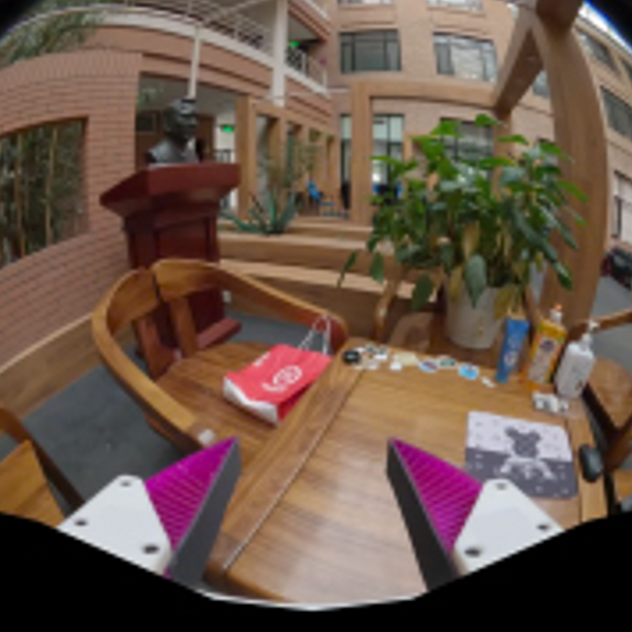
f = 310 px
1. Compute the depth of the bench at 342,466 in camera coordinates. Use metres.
0.464m
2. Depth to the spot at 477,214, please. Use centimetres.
89.8cm
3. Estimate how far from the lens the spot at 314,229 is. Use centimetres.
320.4cm
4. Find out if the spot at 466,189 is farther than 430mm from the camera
yes
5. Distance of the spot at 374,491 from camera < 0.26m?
no
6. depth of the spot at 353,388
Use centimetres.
65.7cm
